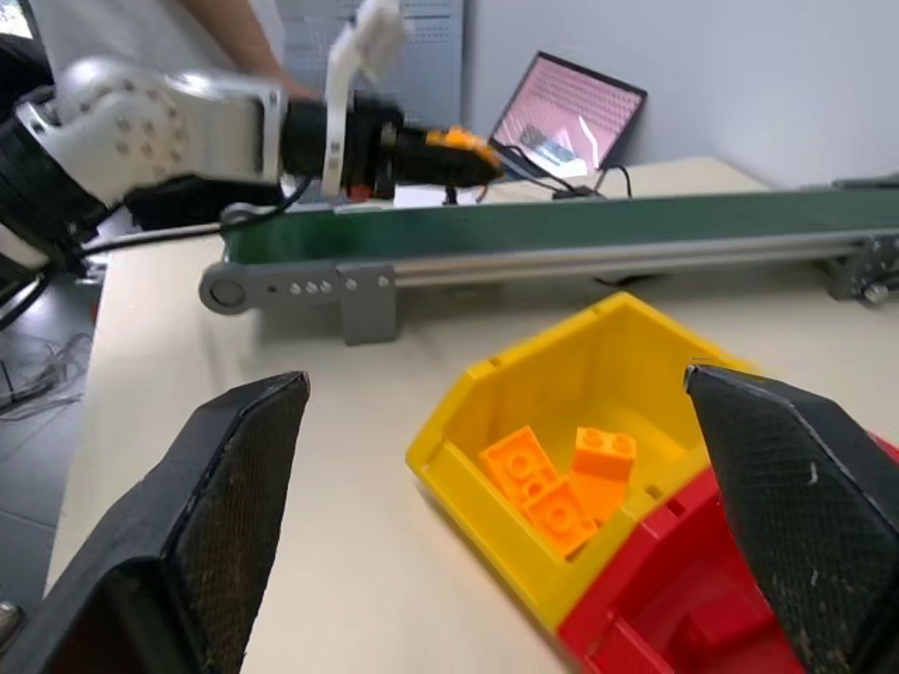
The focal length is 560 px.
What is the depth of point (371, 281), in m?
0.394
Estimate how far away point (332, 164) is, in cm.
32.8
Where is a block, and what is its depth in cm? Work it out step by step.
Location: (516, 462)
Opposite edges: (502, 439), (535, 496)
Span in pixels = √((535 - 502)² + (496 - 439)²) = 66 px
Physical span ≈ 3.5 cm
Distance = focal length · physical span / span in pixels = 560 · 3.5 / 66 = 29.7 cm
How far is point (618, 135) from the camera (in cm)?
101.7
